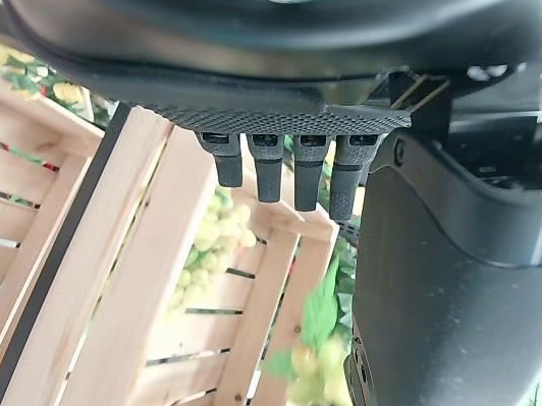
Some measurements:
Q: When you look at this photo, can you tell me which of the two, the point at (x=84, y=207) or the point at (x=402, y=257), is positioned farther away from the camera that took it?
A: the point at (x=84, y=207)
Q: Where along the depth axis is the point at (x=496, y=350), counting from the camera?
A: It's about 6 cm away.
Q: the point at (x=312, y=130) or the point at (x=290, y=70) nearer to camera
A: The point at (x=290, y=70) is closer.
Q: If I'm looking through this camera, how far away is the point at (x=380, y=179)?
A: It's roughly 7 cm from the lens.
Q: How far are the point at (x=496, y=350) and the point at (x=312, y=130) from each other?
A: It's about 8 cm.
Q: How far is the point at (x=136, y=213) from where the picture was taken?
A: Depth: 28 cm.
